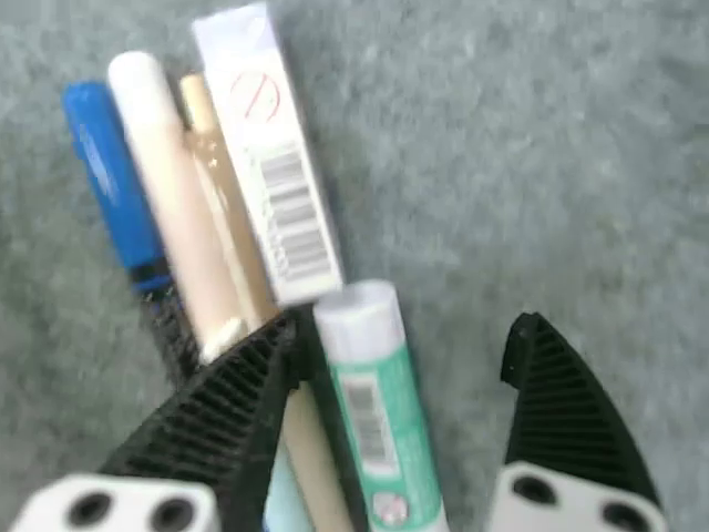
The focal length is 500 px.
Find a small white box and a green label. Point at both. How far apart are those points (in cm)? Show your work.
Small white box: at (271, 166), depth ≈ 9.9 cm
Green label: at (366, 410), depth ≈ 11.3 cm
Gap across the image ≈ 5.5 cm
Depth gap = 11.3 - 9.9 = 1.4 cm
Distance = √(gap across the image² + depth gap²) = √(5.5² + 1.4²) = 5.7 cm
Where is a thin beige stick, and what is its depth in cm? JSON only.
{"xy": [227, 244], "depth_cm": 11.0}
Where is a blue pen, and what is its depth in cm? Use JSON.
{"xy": [112, 177], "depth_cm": 10.8}
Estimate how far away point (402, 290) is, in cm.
12.0
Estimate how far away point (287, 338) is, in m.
0.114
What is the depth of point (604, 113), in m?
0.107
